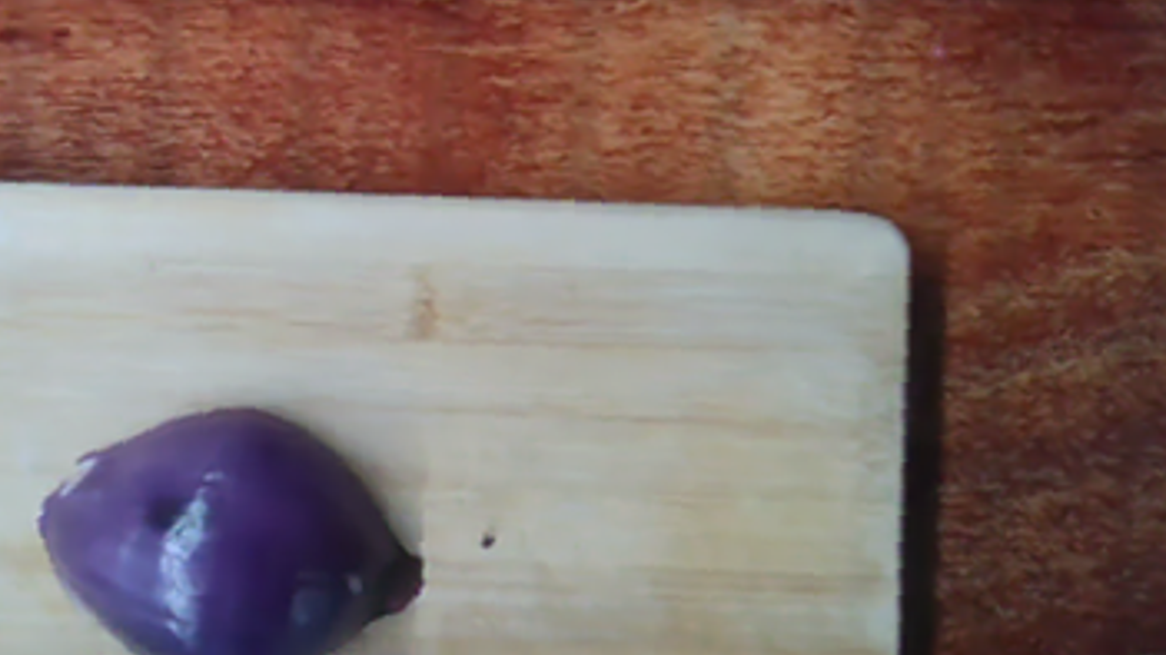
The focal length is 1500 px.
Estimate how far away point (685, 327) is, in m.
0.406
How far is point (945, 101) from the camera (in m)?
0.422
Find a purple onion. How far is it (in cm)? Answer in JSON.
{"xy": [230, 556], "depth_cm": 37.4}
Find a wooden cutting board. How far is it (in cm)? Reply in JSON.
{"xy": [599, 377], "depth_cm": 40.5}
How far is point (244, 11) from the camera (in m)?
0.423
